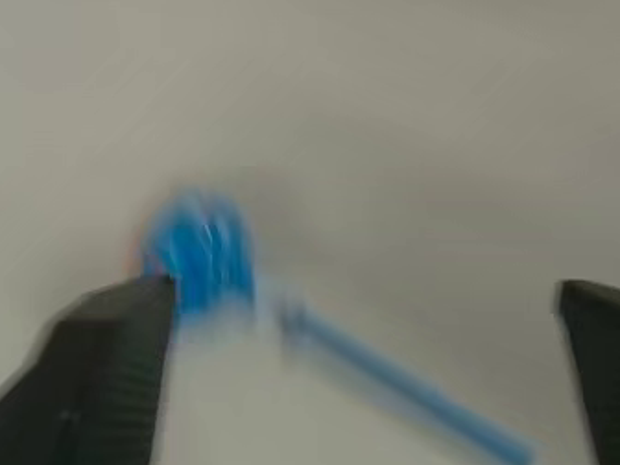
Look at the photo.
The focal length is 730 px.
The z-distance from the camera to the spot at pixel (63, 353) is 7 centimeters.
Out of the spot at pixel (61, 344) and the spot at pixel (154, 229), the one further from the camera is the spot at pixel (154, 229).
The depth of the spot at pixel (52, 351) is 7 centimeters.
